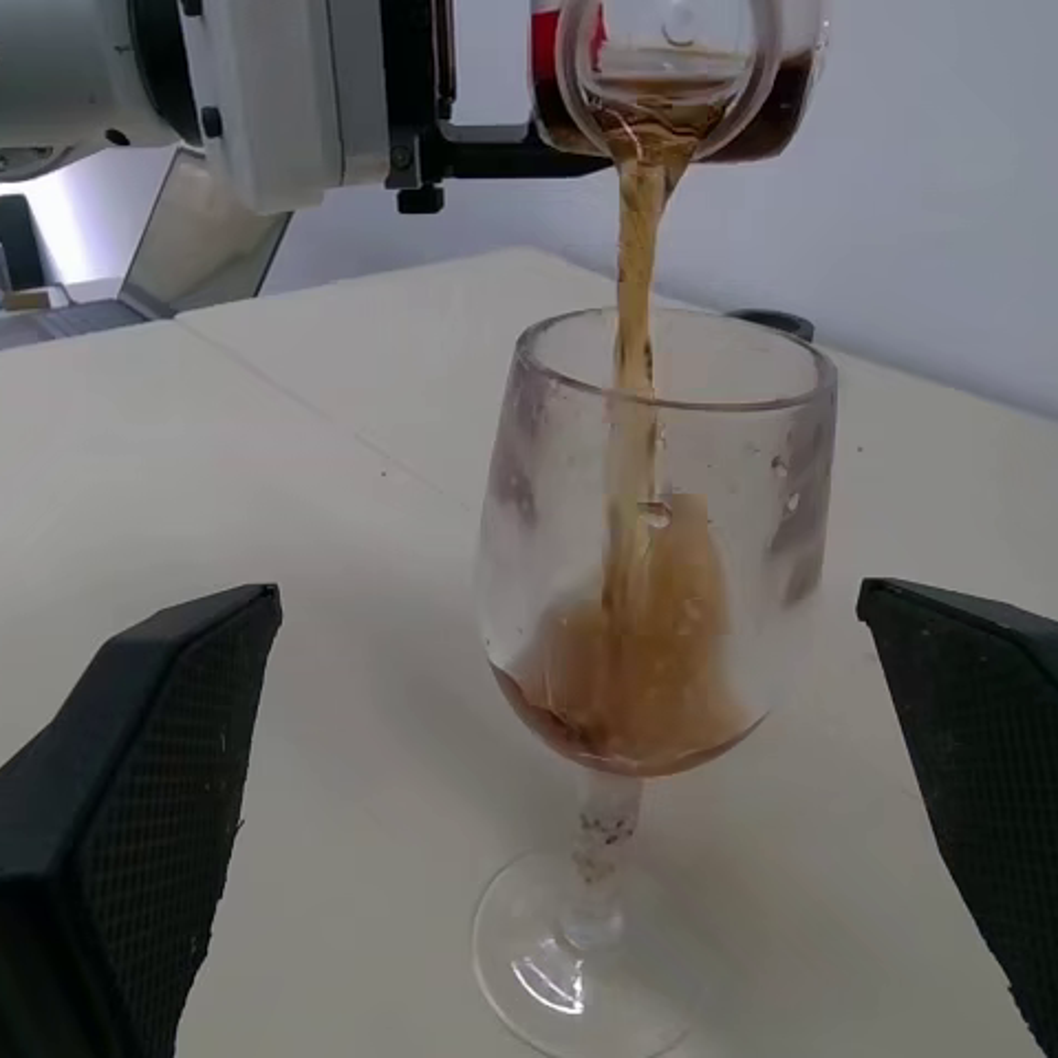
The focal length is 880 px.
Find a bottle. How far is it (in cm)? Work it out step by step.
Pixel: (748, 56)
Opposite edges: (532, 81), (814, 81)
Size in pixels = 814 - 532 = 282 px
Real size ≈ 5.6 cm
Distance = focal length × real size / size in pixels = 880 × 5.6 / 282 = 17.5 cm
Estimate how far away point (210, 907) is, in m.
0.079
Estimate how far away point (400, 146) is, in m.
0.199
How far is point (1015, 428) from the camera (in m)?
0.544
